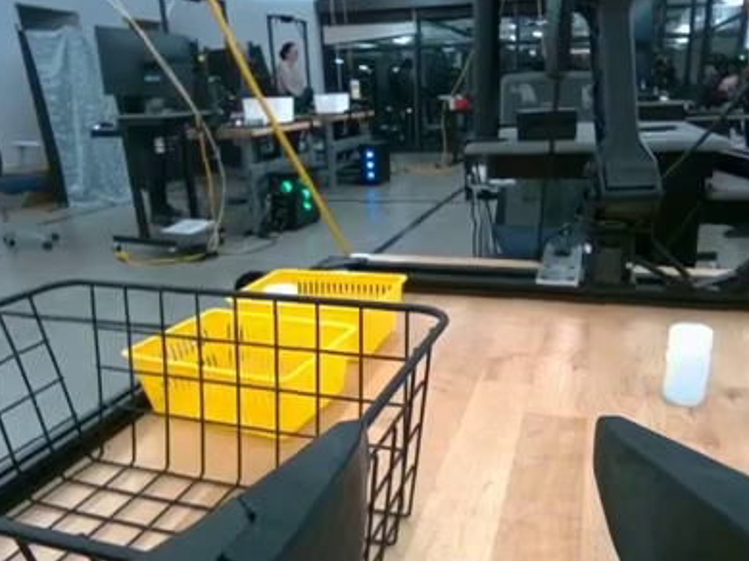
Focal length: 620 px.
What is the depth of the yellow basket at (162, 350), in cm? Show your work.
True span ≈ 17.2 cm
Opposite edges: (125, 357), (342, 380)
Span in pixels = sqrt((342 - 125)^2 + (380 - 357)^2) = 218 px
Depth = focal length * true span / span in pixels = 620 * 17.2 / 218 = 48.9 cm
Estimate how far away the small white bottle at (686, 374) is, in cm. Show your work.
True span ≈ 6.8 cm
Opposite edges: (683, 406), (692, 324)
Span in pixels = sqrt((692 - 683)^2 + (406 - 324)^2) = 82 px
Depth = focal length * true span / span in pixels = 620 * 6.8 / 82 = 51.4 cm
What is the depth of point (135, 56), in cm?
366.1
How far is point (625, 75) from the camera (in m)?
0.685
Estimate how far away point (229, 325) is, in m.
0.557
